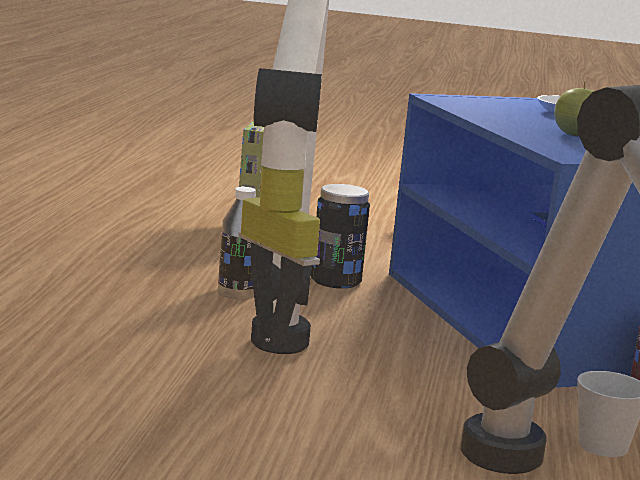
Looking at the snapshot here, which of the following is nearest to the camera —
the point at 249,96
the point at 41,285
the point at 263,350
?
the point at 263,350

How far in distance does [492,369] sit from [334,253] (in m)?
0.598

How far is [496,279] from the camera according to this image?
6.524 feet

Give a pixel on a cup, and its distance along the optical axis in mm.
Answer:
[607, 414], 1386 mm

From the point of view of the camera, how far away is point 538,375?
1328 millimetres

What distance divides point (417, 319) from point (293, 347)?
0.259m

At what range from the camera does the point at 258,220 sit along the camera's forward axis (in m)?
1.314

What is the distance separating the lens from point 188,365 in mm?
1553

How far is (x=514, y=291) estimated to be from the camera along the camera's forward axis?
193.6cm

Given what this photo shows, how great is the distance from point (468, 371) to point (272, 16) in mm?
4520

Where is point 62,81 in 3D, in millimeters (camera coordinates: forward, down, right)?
(3479, -451, -733)

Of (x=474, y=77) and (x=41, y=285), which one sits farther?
(x=474, y=77)

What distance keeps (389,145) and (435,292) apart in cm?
118.2

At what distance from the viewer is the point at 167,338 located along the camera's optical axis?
64.44 inches

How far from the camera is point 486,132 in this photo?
1.684 meters

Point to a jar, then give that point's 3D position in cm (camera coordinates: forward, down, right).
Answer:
(341, 235), at (187.9, -0.7, 3.3)

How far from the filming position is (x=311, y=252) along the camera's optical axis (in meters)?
1.276

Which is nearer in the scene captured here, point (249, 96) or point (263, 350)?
point (263, 350)

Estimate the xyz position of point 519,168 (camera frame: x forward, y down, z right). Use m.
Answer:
(2.014, -0.118, 0.329)
